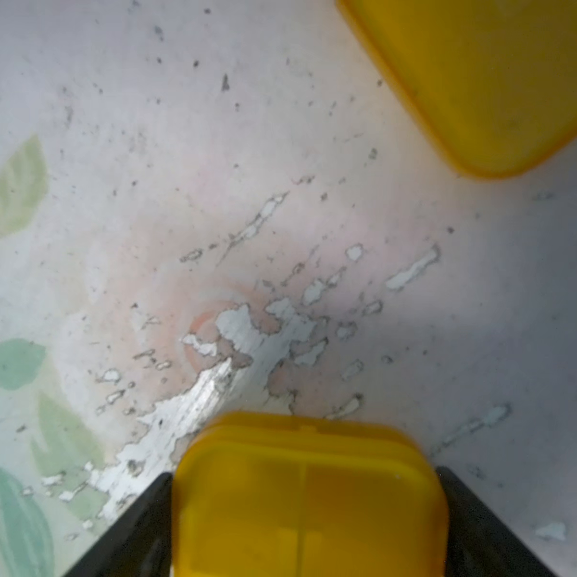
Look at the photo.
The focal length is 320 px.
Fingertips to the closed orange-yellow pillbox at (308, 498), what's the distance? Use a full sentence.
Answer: The straight-line distance between the gripper tips and the closed orange-yellow pillbox at (308, 498) is 0.019 m.
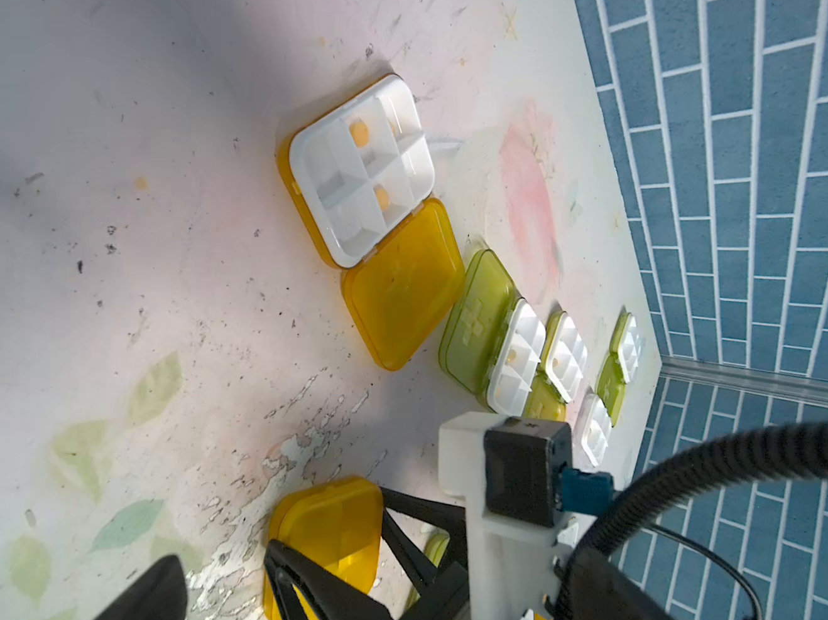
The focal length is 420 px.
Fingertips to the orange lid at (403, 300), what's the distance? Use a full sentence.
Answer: The straight-line distance between the gripper tips and the orange lid at (403, 300) is 0.194 m.
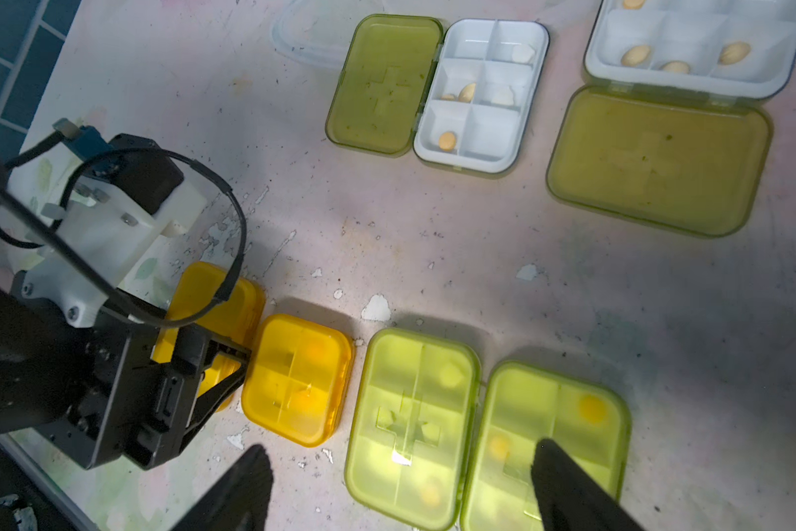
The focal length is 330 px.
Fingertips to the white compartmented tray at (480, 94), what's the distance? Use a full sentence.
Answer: The straight-line distance between the gripper tips and the white compartmented tray at (480, 94) is 0.205 m.
